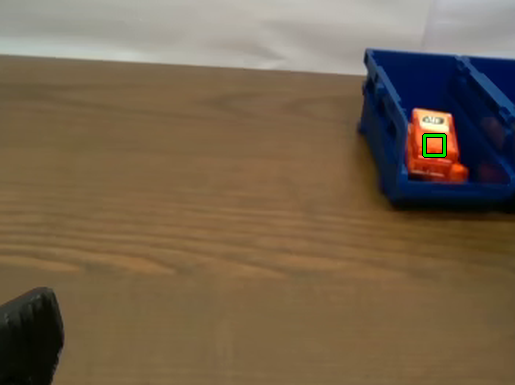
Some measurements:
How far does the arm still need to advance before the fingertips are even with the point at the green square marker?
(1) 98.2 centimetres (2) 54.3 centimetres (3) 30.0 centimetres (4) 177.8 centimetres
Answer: 3
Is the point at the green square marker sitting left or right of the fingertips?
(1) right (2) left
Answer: 1
